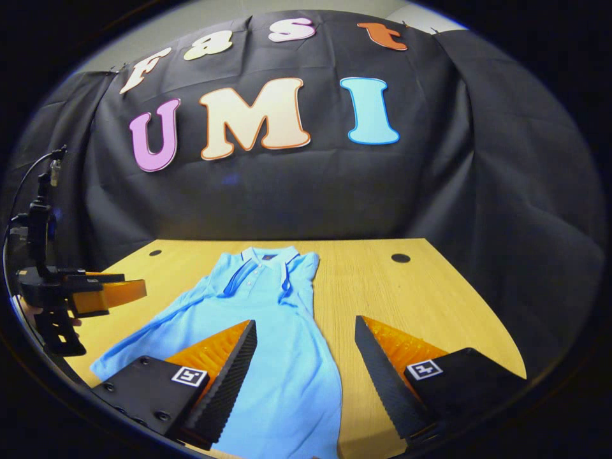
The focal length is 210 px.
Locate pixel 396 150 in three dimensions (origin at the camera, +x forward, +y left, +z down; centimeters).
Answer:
(56.1, -28.9, -29.0)

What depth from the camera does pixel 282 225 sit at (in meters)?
0.671

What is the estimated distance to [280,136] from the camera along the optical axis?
1.841 feet

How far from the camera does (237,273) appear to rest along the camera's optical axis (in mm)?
449

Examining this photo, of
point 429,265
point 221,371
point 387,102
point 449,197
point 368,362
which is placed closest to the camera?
point 221,371

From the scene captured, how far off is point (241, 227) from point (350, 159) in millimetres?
441

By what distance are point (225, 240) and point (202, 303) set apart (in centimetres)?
37.4

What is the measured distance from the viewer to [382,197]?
0.622 meters

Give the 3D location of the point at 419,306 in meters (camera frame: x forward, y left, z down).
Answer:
(0.324, -0.220, 0.167)

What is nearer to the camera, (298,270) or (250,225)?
(298,270)

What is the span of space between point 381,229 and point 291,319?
1.572 feet

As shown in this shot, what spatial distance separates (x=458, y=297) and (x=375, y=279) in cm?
20.1

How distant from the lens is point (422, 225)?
0.670 m

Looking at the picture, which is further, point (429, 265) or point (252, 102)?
point (252, 102)

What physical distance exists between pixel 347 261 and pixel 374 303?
0.182 meters

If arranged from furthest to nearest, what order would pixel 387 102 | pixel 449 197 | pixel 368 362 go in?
pixel 449 197 > pixel 387 102 > pixel 368 362

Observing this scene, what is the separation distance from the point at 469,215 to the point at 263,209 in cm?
80.8

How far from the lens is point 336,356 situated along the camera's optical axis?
0.245 meters

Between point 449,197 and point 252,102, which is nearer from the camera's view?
point 252,102

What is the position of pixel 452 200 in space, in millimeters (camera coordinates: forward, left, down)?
(621, -560, -129)

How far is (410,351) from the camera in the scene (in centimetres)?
8.2

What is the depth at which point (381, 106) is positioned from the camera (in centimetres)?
51.6

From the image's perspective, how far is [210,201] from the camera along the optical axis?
0.638 metres
